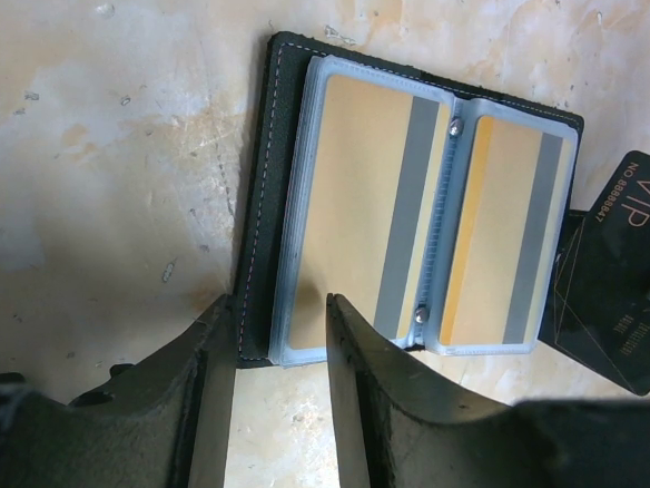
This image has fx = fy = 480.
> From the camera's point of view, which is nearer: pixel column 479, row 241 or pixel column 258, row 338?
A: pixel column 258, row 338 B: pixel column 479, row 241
A: pixel column 258, row 338
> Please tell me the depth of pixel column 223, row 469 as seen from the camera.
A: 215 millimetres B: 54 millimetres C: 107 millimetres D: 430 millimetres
C: 107 millimetres
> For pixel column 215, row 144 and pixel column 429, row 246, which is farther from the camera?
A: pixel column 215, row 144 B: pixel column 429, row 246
B: pixel column 429, row 246
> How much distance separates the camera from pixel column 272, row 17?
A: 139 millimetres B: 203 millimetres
A: 139 millimetres
